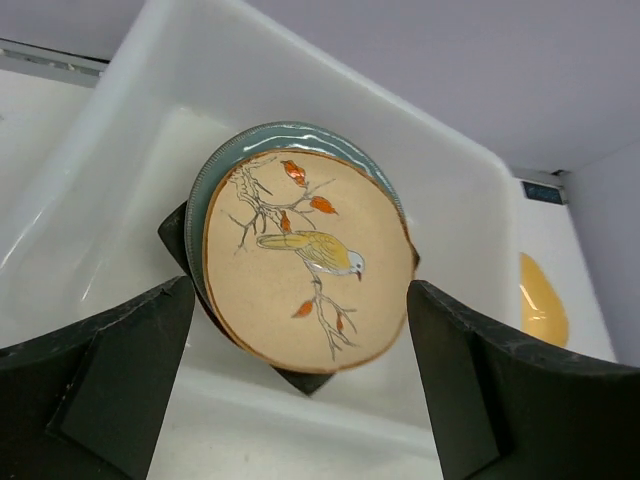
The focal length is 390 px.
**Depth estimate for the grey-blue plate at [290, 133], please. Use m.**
0.366 meters

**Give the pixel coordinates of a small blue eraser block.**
Small blue eraser block not found

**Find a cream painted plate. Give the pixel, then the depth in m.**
[300, 265], 0.339 meters

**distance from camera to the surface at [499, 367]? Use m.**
0.075 meters

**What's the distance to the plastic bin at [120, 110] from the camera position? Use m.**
0.270 meters

